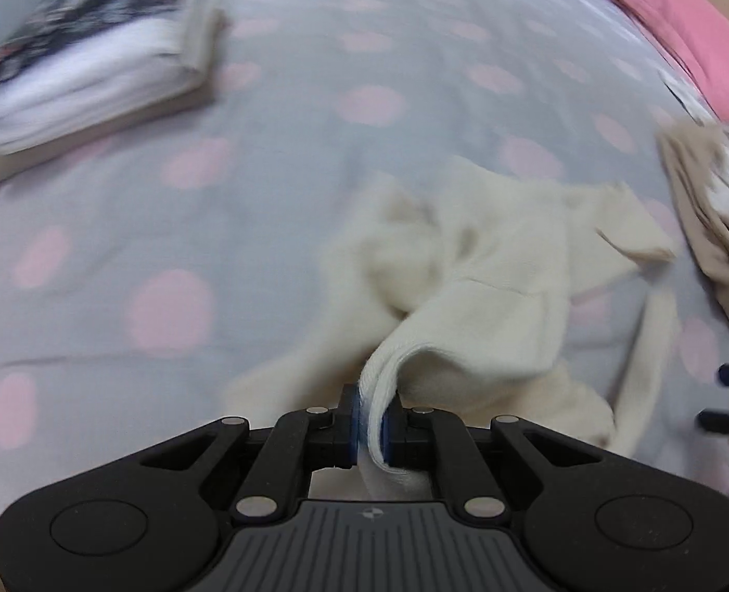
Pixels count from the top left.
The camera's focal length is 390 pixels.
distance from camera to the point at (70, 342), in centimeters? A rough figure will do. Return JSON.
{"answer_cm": 24}

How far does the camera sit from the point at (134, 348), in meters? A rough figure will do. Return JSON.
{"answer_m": 0.25}

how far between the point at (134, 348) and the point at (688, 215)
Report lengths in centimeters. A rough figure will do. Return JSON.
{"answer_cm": 59}

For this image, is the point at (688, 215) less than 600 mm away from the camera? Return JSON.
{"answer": true}

